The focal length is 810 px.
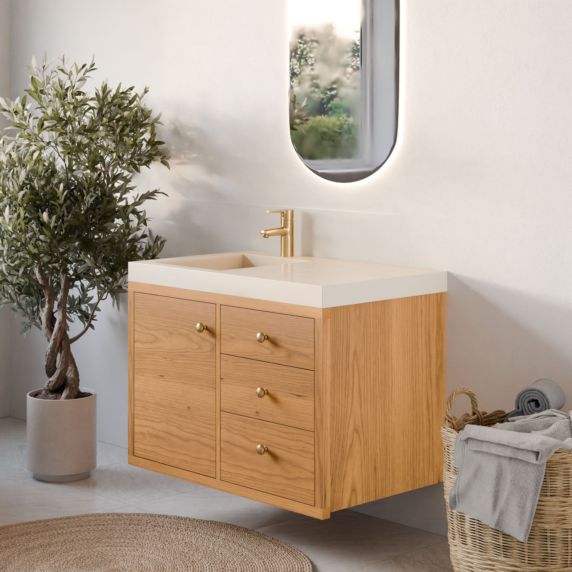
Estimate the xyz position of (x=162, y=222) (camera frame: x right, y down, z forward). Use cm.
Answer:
(-50, -26, 330)

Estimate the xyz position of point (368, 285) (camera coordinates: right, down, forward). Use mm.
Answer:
(221, -2, 2174)

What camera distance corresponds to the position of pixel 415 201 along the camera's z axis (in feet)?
8.13

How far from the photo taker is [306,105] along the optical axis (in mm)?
2725

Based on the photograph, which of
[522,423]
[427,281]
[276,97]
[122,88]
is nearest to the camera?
[522,423]

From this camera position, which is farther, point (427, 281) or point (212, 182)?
point (212, 182)

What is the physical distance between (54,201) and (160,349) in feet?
2.46

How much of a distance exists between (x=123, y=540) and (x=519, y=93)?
5.74ft

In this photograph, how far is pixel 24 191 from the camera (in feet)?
9.33

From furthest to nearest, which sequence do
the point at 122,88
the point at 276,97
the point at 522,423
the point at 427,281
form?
the point at 122,88 → the point at 276,97 → the point at 427,281 → the point at 522,423

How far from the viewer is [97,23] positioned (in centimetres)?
345

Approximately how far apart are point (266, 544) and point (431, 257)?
3.29 feet

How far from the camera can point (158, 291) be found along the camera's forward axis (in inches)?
99.1

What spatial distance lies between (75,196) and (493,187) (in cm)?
153

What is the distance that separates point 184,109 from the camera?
124 inches

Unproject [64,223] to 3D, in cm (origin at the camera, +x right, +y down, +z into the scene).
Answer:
(-79, -22, 290)

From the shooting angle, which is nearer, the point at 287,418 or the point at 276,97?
the point at 287,418

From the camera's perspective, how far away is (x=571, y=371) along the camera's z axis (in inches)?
85.4

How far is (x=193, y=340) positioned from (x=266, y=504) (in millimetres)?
630

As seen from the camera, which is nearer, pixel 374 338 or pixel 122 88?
pixel 374 338

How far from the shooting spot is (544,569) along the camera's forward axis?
1.83 meters

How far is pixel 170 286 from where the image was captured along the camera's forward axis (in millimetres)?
2480

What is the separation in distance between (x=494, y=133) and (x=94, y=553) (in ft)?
5.52
